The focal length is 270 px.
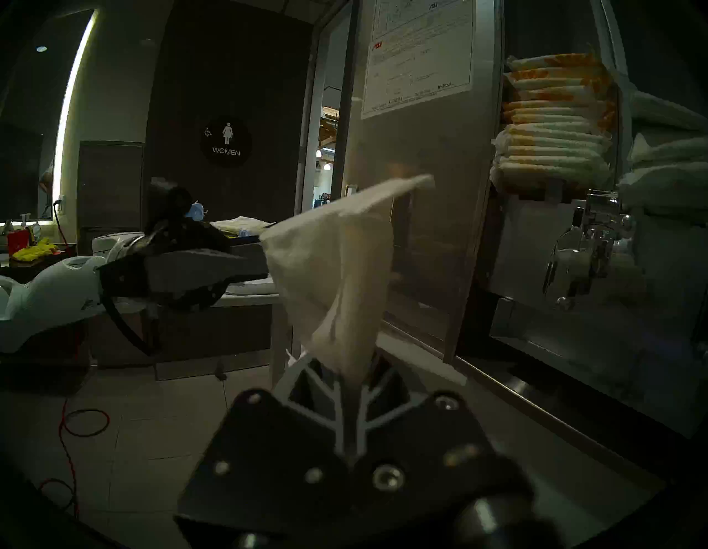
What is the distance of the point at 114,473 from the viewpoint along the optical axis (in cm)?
88.3

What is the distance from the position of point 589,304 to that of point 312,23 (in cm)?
219.8

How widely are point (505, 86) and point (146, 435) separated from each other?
1824 mm

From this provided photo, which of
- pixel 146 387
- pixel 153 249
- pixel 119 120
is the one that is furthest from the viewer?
pixel 146 387

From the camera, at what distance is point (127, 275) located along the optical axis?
182mm

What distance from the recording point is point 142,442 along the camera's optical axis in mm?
1108

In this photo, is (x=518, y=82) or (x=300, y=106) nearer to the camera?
(x=518, y=82)

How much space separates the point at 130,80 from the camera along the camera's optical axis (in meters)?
1.238

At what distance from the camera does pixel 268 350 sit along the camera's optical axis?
78.05 inches

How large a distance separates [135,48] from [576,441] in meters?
2.300

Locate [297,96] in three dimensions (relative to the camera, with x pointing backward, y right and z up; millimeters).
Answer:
(-1636, -332, 1136)

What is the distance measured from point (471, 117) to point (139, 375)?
87.38 inches

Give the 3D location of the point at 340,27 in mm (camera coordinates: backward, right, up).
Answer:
(-1608, -62, 1681)

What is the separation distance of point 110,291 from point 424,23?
0.483 metres

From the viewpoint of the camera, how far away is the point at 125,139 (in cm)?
133.9

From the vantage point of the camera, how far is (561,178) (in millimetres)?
203

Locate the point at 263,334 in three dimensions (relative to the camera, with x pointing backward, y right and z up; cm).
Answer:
(-193.5, -62.8, -45.7)

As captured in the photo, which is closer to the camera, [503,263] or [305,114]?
[503,263]

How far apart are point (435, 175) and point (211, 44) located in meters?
1.782

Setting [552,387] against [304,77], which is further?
[304,77]

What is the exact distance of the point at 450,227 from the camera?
1.033ft

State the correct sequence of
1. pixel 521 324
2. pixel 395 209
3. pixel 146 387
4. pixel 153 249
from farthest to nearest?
pixel 146 387 → pixel 395 209 → pixel 521 324 → pixel 153 249

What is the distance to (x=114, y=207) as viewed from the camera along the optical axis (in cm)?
143.8
